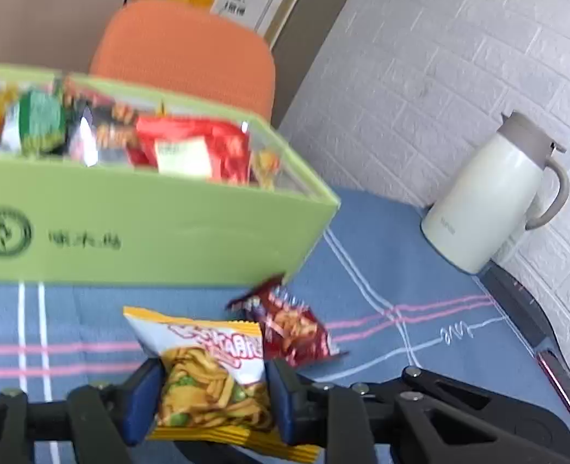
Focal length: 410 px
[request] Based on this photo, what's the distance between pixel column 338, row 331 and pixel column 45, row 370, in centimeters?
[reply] 23.1
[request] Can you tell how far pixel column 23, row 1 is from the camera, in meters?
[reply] 0.515
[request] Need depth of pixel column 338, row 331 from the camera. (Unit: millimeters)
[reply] 334
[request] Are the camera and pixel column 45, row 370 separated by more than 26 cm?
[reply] no
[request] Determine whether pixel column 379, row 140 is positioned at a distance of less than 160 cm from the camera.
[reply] yes
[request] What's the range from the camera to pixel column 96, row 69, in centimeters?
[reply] 57.2
